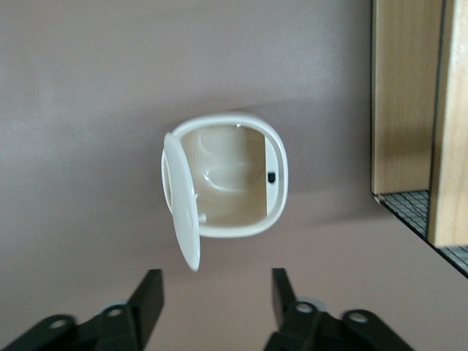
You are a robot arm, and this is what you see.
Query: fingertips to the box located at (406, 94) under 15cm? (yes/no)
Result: no
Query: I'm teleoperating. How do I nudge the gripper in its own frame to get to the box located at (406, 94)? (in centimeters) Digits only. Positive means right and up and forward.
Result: 23.3, 13.3, 23.6
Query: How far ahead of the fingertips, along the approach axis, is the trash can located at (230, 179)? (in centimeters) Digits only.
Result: 28.3
